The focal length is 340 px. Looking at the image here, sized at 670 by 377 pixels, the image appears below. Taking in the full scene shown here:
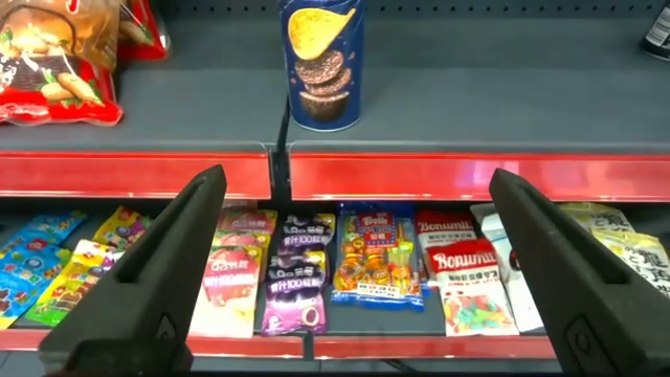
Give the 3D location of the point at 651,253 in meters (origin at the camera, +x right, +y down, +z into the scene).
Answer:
(0.617, 0.111, 0.670)

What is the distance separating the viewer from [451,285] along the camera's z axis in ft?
1.999

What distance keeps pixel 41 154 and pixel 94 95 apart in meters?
0.067

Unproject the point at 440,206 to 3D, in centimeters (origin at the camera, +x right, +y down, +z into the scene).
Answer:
(23.3, 2.3, 76.4)

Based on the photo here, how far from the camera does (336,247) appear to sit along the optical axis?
66.1 cm

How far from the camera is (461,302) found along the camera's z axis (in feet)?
1.967

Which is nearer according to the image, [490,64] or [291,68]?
[291,68]

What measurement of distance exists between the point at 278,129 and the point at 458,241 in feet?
1.601

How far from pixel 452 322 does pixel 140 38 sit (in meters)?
0.616

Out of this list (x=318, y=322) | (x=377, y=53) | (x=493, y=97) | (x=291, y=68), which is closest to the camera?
(x=291, y=68)

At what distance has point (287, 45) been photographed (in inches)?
10.23

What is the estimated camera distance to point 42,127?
31.5 cm

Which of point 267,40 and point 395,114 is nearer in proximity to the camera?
point 395,114

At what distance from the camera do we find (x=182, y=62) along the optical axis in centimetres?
39.5

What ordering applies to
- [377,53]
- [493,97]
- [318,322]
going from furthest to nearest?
[318,322]
[377,53]
[493,97]

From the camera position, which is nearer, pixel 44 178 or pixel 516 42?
pixel 44 178

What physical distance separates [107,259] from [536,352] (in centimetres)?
81.9

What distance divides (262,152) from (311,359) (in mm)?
444

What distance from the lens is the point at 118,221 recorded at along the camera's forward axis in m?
0.705

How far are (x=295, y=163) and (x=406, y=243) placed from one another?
0.433 m

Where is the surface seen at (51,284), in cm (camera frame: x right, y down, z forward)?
(-55.8, 17.2, 67.5)

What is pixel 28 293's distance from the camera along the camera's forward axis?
27.16 inches

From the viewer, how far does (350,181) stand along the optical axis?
0.285 metres
